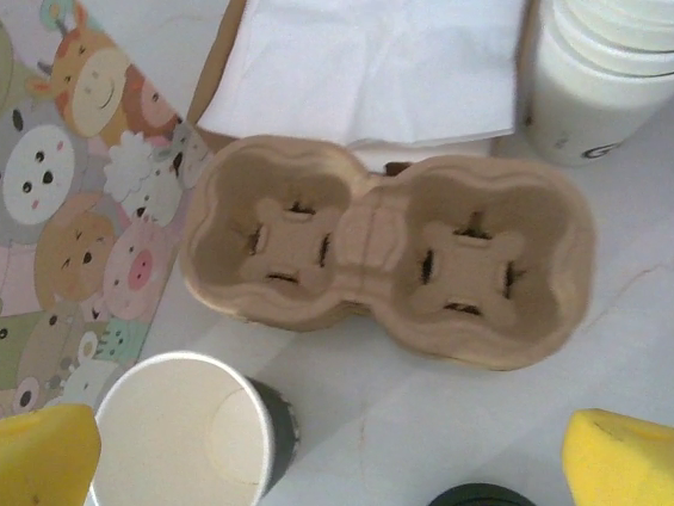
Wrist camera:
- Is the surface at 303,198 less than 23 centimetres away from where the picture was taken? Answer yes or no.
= No.
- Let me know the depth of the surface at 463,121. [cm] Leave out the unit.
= 29
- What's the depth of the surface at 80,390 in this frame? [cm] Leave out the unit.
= 28
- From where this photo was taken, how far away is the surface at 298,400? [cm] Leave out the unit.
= 31
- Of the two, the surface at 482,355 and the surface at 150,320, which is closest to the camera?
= surface at 482,355
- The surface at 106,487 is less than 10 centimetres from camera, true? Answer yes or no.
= No.
